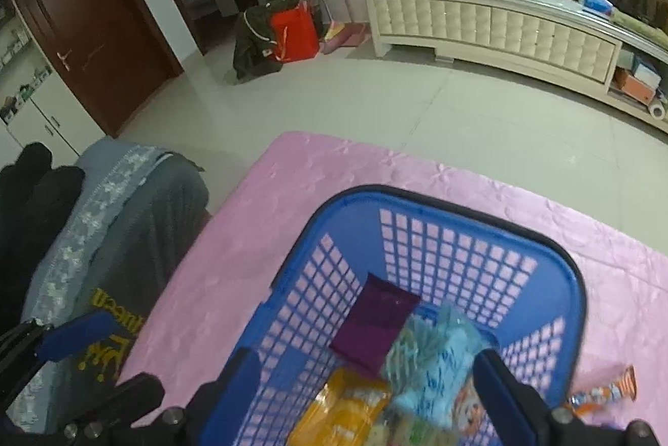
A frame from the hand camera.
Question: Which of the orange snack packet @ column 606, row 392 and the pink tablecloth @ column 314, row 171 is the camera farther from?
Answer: The pink tablecloth lies farther out.

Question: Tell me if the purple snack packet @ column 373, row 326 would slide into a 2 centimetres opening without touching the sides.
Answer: no

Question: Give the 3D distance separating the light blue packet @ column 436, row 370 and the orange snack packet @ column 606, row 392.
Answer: Straight line: 17.2 centimetres.

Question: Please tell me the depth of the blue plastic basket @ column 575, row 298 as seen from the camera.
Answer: Estimated at 14.5 centimetres.

